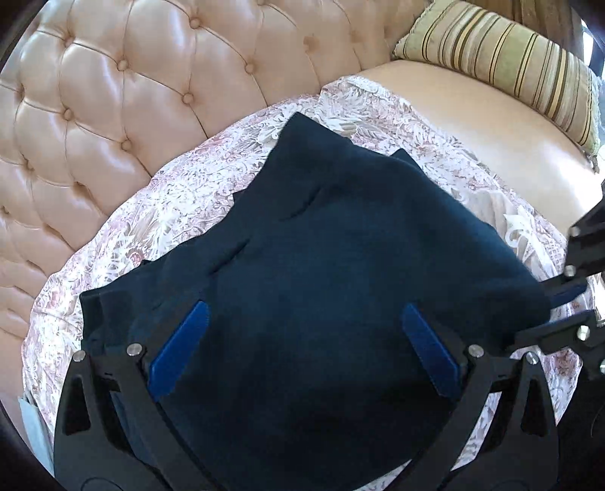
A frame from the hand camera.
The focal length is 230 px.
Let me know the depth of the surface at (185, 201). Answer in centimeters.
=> approx. 23.3 centimeters
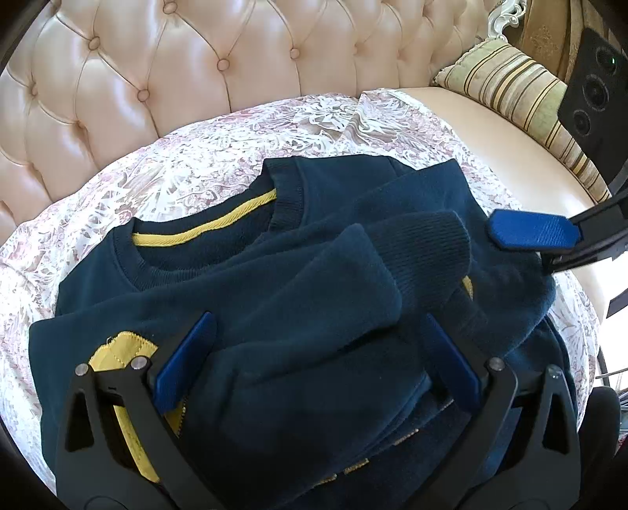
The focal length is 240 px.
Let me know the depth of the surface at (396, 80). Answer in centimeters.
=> approx. 44.3 centimeters
